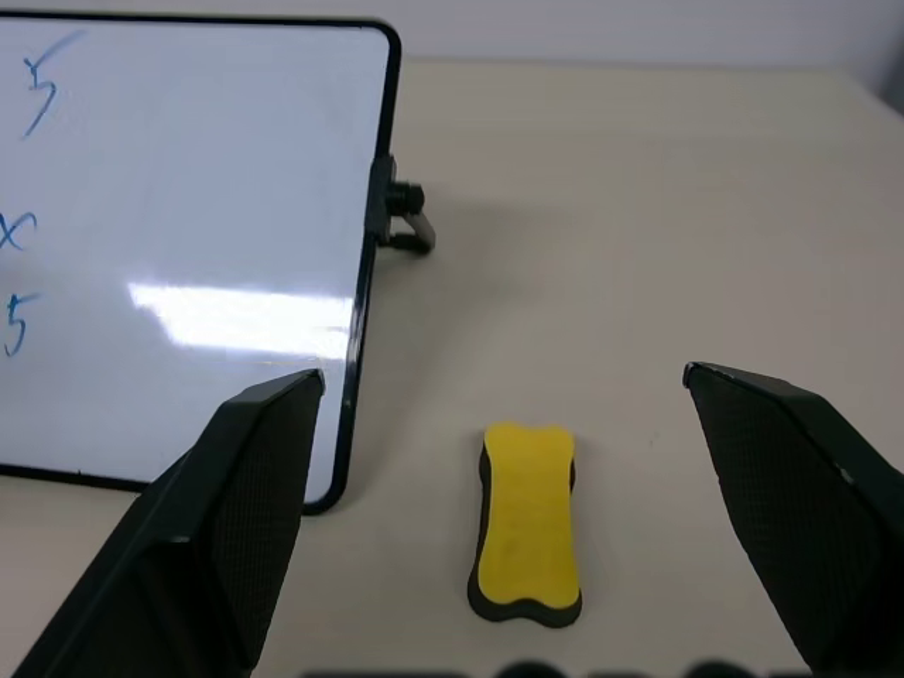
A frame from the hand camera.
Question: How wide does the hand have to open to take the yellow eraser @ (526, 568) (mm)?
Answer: Roughly 32 millimeters

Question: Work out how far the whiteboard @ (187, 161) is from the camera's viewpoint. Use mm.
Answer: Roughly 238 millimeters

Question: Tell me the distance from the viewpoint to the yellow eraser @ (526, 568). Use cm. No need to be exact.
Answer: Roughly 19 centimeters

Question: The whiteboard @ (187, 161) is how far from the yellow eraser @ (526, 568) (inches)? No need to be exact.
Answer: Roughly 8 inches

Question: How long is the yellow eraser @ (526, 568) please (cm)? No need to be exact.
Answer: Roughly 7 centimeters

